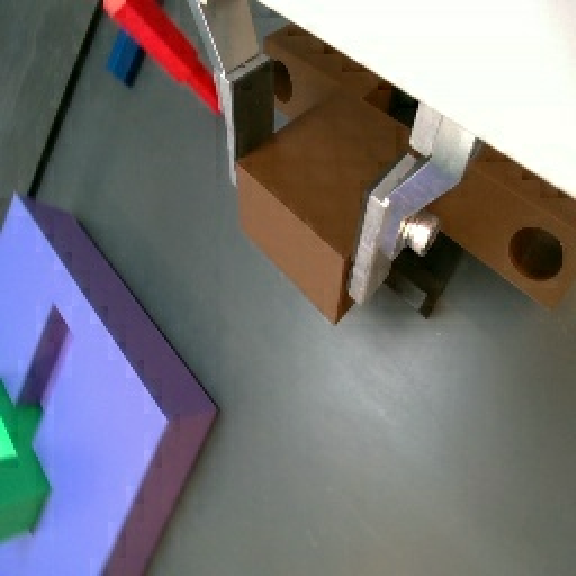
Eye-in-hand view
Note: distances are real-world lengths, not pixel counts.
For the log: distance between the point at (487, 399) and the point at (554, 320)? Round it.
It comes to 4 cm.
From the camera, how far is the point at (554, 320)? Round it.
Its depth is about 17 cm.
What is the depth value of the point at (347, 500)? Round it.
The point at (347, 500) sits about 21 cm away.
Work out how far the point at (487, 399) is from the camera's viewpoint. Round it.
It's roughly 18 cm from the lens.
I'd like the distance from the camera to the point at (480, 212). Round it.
Looks like 15 cm.
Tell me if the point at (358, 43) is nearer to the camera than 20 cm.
yes
